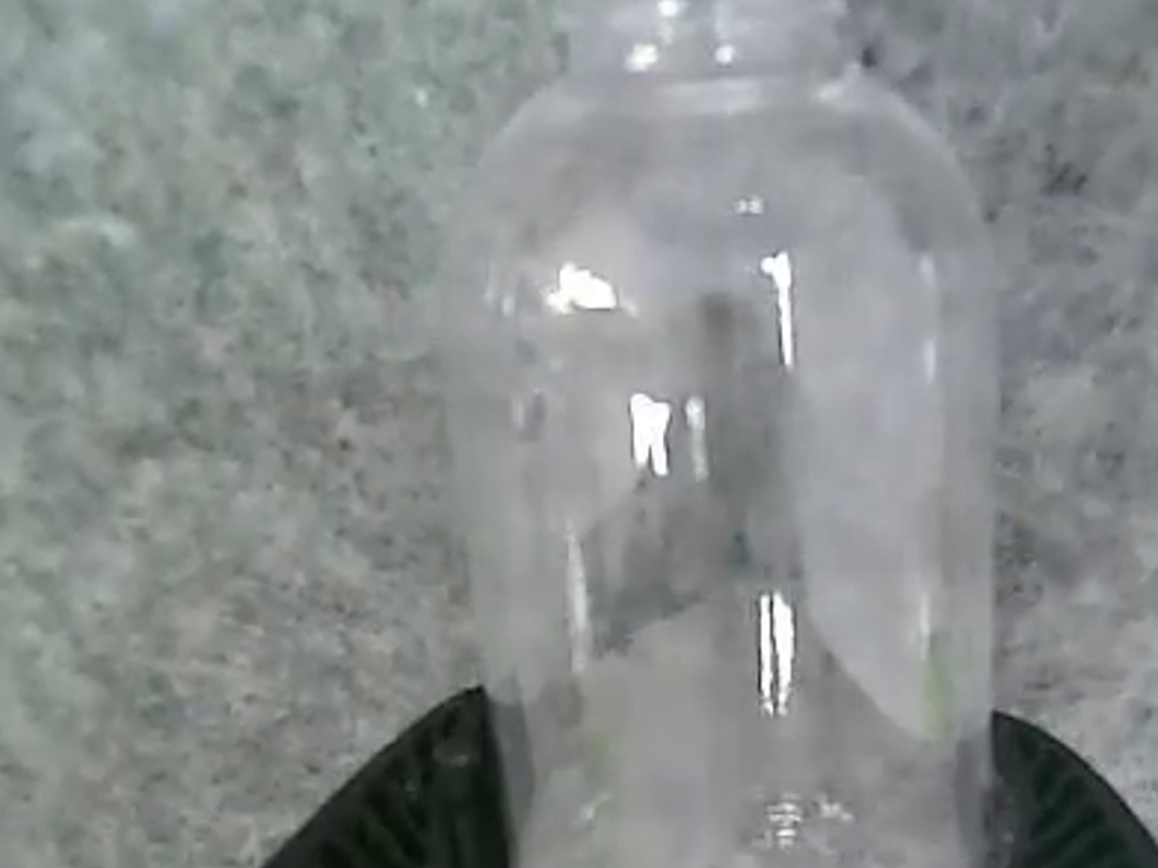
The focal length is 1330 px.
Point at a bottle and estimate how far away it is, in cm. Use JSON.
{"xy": [724, 404], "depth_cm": 11.5}
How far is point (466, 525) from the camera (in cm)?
13.0
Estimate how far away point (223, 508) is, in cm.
12.8
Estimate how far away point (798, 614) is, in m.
0.123
